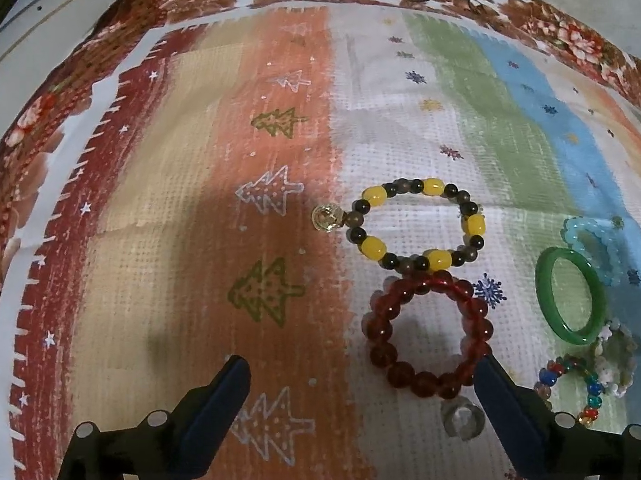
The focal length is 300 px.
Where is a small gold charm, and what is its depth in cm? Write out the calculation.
Location: (326, 216)
Edges: (311, 217), (343, 217)
Apparent size = 343 − 311 = 32 px
Physical size ≈ 1.9 cm
Distance = focal length × physical size ÷ apparent size = 300 × 1.9 ÷ 32 = 17.8 cm
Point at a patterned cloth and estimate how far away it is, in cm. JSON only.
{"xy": [146, 242], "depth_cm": 15.3}
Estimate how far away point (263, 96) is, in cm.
21.2
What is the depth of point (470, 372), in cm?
14.9
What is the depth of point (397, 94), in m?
0.236
